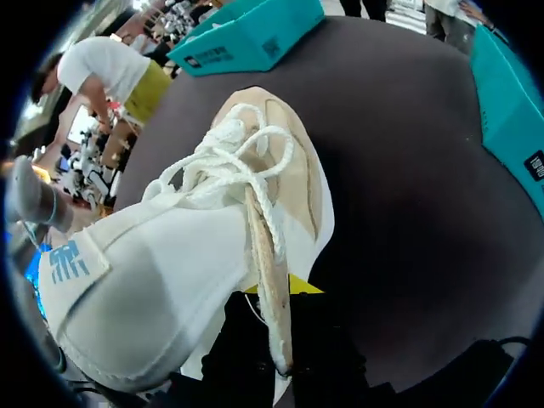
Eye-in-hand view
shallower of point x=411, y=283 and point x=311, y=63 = point x=411, y=283
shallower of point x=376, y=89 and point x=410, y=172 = point x=410, y=172
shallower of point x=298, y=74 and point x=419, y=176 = point x=419, y=176
